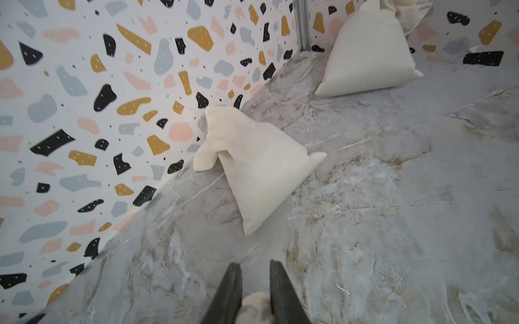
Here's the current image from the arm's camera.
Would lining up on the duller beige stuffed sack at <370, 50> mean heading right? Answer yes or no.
yes
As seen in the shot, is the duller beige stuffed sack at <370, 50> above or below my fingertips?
In the shot, the duller beige stuffed sack at <370, 50> is above the fingertips.
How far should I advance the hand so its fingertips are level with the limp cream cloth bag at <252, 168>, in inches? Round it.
Looks like 8 inches.
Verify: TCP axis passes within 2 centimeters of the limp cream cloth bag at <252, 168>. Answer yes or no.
no
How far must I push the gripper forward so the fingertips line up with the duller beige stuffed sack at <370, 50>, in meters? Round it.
About 0.36 meters.
